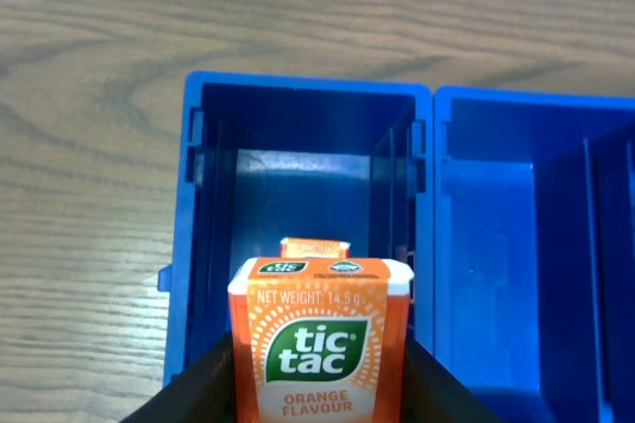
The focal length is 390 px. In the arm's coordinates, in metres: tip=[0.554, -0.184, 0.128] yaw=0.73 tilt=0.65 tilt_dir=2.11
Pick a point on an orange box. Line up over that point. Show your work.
Orange box: pixel (321, 338)
Going straight down, the gripper lands at: (311, 357)
Offset right in the picture ~ 0.000 m
Offset up in the picture ~ 0.008 m
Picture right, in the arm's axes = (cos(yaw), sin(yaw)) = (cos(0.73), sin(0.73)) = (0.745, 0.667)
Picture up, in the arm's axes = (-sin(yaw), cos(yaw)) = (-0.667, 0.745)
Move = offset right * picture right + offset up * picture up = 0.000 * (0.745, 0.667) + 0.008 * (-0.667, 0.745) = (-0.005, 0.006) m
New position = tip + move = (0.554, -0.184) + (-0.005, 0.006) = (0.549, -0.178) m
Distance to move = sqrt((-0.005)**2 + 0.006**2) = 0.008 m
Already lined up (within 0.02 m)? 0.008 < 0.02, so yes
